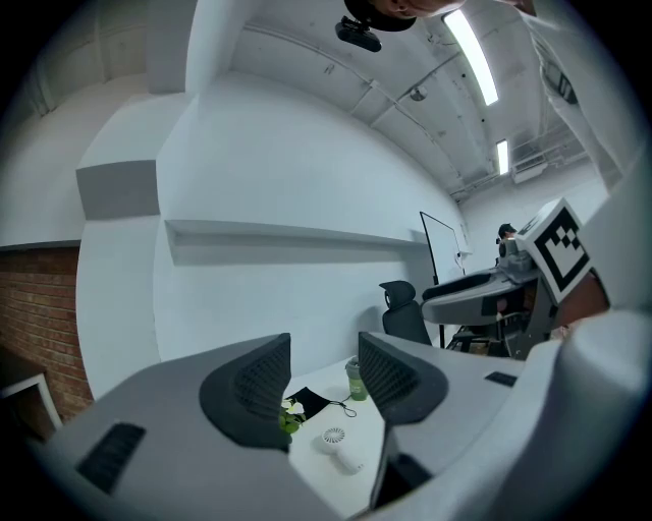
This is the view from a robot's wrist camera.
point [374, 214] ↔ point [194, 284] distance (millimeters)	1143
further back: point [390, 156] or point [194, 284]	point [390, 156]
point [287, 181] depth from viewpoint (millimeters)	742
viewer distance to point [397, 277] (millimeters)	1277
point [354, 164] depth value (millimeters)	1109
